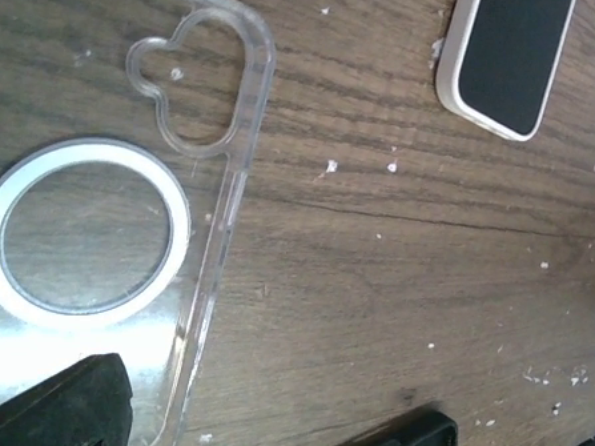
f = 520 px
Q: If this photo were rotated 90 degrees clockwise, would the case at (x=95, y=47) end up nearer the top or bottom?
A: top
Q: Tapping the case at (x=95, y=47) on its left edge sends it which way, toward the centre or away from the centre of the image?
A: toward the centre
